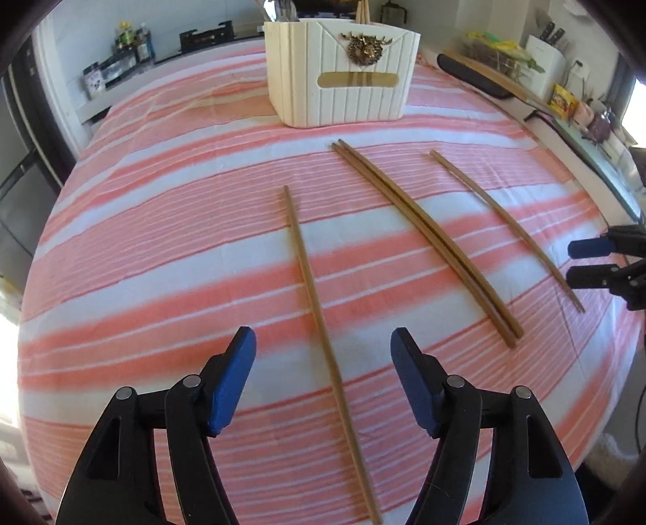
The Euclidean distance from the surface at (446, 76) to the surface at (404, 172) measures 55.1 cm.
The surface at (404, 172) lies at roughly 20.9 cm from the camera.
In this image, the depth of the surface at (295, 362) is roughly 12.6 cm.
From the lens, the surface at (292, 445) is about 10.2 cm away.
Of the pair the surface at (251, 345) and the surface at (446, 76), the one farther out is the surface at (446, 76).
Judging by eye, the surface at (428, 331) is 13.6 cm from the camera.
The distance between the camera and the surface at (263, 236) comes out to 16.8 cm.
